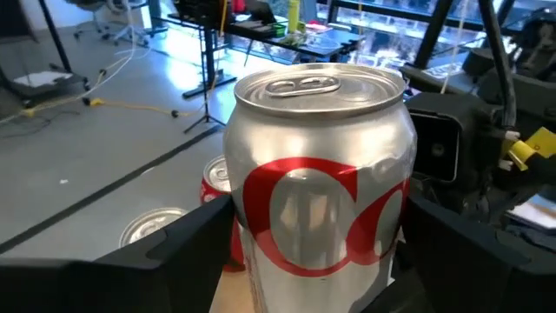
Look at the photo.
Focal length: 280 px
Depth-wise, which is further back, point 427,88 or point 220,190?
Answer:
Point 427,88.
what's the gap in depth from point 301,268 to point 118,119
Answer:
About 2.34m.
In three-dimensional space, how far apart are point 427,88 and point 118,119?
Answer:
About 2.42m.
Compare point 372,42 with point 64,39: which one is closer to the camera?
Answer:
Point 372,42.
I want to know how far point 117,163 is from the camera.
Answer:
About 1.97m.
